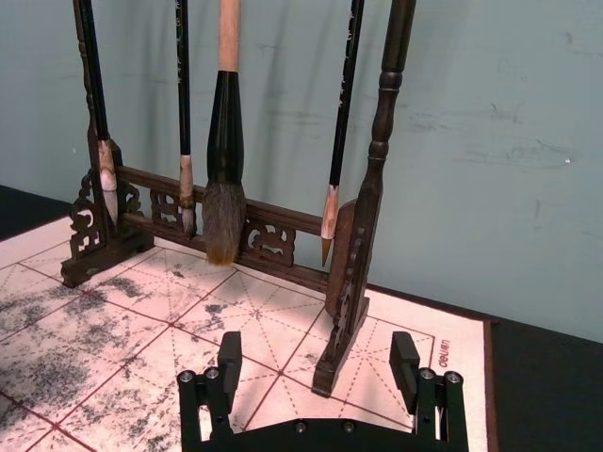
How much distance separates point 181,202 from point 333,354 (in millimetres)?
166

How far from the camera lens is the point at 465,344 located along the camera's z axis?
0.314m

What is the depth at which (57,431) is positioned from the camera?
0.217 m

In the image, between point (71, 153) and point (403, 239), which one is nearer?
point (403, 239)

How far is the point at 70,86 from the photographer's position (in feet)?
1.515

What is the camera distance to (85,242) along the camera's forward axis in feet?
1.217

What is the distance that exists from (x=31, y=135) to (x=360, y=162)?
1.527 feet

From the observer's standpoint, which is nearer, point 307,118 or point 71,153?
point 307,118

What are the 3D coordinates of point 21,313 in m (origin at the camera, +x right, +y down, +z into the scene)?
(-0.232, 0.072, 0.306)

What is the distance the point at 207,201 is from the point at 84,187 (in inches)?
5.84

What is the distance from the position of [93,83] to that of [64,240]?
0.209m

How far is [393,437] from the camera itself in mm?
102

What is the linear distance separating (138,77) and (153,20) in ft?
0.213

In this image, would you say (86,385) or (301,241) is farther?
(301,241)

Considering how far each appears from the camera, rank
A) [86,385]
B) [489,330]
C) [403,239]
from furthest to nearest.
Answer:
[403,239] > [489,330] > [86,385]

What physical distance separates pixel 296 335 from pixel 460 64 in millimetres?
265

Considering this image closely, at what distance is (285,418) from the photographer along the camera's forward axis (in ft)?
0.778

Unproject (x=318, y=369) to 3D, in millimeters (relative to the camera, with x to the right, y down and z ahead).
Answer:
(14, 99, 254)

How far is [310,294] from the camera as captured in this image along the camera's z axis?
1.190 feet

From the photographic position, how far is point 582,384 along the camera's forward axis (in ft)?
0.920

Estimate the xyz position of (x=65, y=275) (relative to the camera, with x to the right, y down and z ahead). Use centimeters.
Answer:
(-21.5, 4.5, 33.9)

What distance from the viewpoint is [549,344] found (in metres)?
0.320

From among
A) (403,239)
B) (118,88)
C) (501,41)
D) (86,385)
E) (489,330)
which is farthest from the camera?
(118,88)
